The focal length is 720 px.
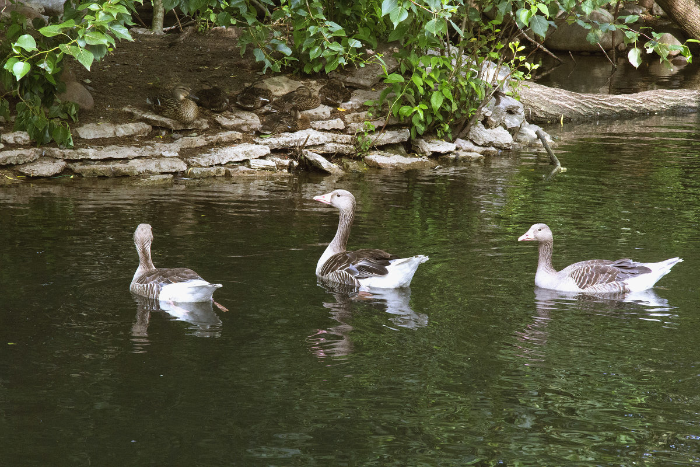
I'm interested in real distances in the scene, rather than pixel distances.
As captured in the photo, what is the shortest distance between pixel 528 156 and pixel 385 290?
955cm

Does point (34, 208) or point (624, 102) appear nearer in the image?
point (34, 208)

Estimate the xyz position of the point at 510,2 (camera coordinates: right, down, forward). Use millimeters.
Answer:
(1866, -2696, 8375)

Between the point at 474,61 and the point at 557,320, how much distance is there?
1146 centimetres

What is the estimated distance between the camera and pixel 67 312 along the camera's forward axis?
6.83 metres

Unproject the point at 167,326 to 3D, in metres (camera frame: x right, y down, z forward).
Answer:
(-1.70, 0.87, 6.70)

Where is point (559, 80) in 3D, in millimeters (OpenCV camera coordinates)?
(8022, -5874, 27562)

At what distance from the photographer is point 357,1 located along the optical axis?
14789mm

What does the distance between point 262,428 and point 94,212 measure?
694 cm

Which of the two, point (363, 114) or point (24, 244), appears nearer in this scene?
point (24, 244)

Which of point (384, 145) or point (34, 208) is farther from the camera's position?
point (384, 145)

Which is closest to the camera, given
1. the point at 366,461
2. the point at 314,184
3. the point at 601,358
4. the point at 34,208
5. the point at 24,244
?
the point at 366,461

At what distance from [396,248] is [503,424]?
4.33 meters

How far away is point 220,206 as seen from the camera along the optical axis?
11.5 m

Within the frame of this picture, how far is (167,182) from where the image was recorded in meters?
13.3

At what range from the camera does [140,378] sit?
555 centimetres

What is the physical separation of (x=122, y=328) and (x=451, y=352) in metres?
2.98

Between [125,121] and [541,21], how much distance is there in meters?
9.66

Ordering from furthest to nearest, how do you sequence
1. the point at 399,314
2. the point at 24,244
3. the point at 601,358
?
the point at 24,244
the point at 399,314
the point at 601,358

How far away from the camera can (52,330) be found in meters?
6.41

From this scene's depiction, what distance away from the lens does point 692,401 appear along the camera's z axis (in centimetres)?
517

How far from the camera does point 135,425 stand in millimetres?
4883

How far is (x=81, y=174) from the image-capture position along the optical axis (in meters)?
13.4
